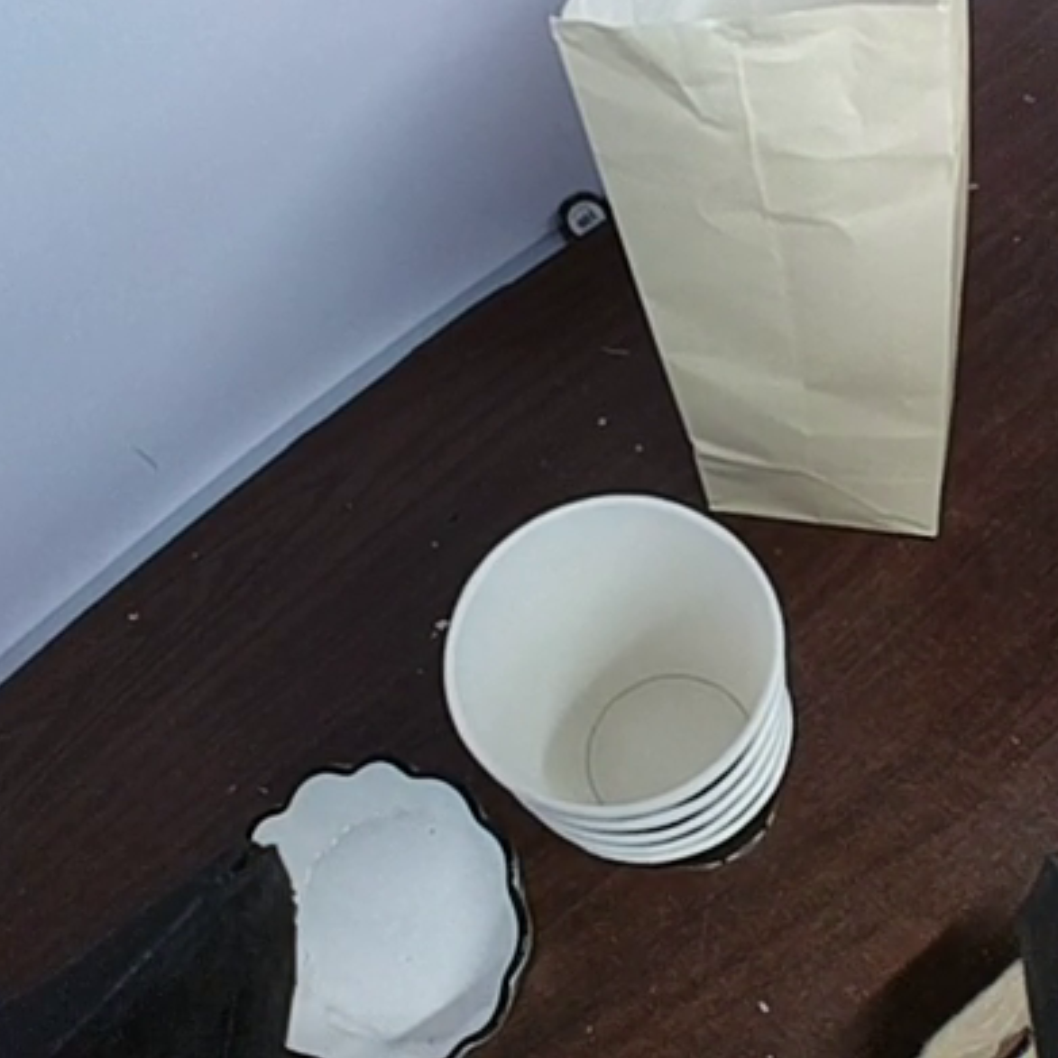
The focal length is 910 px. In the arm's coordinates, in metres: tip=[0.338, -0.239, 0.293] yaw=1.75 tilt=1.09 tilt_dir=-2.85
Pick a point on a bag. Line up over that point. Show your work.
Bag: at (764, 25)
Spot straight below the gripper: (805, 998)
Offset right in the image: about 0.026 m (as if seen from straight overhead; perspective puts the point's pixel left of the landing spot)
Offset up in the image: about 0.198 m
Image right, in the arm's axes = (cos(yaw), sin(yaw)) = (cos(1.75), sin(1.75)) = (-0.178, 0.984)
Image up, in the arm's axes = (-sin(yaw), cos(yaw)) = (-0.984, -0.178)
Move = offset right * image right + offset up * image up = 0.026 * (-0.178, 0.984) + 0.198 * (-0.984, -0.178) = (-0.199, -0.010) m
Target = tip + move = (0.338, -0.239) + (-0.199, -0.010) = (0.139, -0.249) m
Length of the move = sqrt((-0.199)^2 + (-0.010)^2) = 0.199 m
Already lined up (within 0.02 m)? 0.199 >= 0.02, so no
